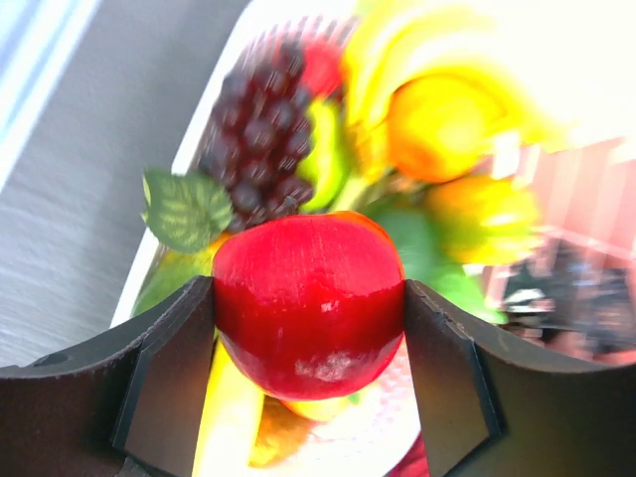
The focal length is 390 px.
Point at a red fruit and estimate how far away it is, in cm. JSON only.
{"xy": [310, 285], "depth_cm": 12.3}
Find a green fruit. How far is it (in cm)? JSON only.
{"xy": [325, 168], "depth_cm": 29.0}
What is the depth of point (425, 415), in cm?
11.7
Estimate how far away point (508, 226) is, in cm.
24.3
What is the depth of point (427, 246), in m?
0.261
